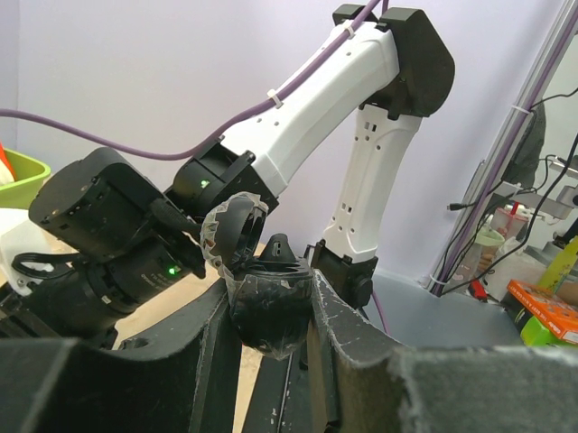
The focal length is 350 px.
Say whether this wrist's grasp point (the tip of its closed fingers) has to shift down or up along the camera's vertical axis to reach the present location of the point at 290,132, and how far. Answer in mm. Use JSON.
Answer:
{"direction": "up", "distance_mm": 99}

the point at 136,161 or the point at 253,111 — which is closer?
the point at 253,111

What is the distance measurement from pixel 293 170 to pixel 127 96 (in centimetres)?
60.3

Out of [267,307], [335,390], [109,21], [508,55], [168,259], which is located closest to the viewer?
[335,390]

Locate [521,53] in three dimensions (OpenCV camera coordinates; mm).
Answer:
(419, -306, 643)

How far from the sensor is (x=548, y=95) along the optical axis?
2.164ft

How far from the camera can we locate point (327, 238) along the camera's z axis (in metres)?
0.481

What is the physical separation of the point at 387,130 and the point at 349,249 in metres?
0.155

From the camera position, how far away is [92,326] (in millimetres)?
273

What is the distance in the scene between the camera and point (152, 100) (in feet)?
2.450

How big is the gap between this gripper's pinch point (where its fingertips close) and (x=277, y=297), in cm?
5.2

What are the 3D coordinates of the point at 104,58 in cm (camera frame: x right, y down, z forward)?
(-40.0, -33.8, 73.0)

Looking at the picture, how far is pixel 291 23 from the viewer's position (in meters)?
0.667

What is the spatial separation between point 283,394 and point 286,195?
45.0 centimetres

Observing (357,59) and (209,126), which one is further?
(209,126)

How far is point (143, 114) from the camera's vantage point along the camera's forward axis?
0.759 metres

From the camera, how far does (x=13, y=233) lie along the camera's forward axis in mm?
260

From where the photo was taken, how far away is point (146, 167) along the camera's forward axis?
2.601 feet

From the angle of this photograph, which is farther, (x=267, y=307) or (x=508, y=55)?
(x=508, y=55)

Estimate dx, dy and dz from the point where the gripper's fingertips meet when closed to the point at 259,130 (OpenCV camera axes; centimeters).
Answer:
(-2.2, -10.1, 15.3)

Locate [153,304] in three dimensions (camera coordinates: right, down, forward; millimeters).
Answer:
(-197, 119, 491)

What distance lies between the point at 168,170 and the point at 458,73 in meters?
0.631

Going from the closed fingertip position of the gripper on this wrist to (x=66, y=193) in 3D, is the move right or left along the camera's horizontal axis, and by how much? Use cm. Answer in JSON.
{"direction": "left", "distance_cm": 13.6}

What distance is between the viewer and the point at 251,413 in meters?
0.384

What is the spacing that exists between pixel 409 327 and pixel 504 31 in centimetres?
56.4

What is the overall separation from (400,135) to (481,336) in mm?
488

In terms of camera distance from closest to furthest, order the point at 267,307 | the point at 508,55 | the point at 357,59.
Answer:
the point at 267,307
the point at 357,59
the point at 508,55
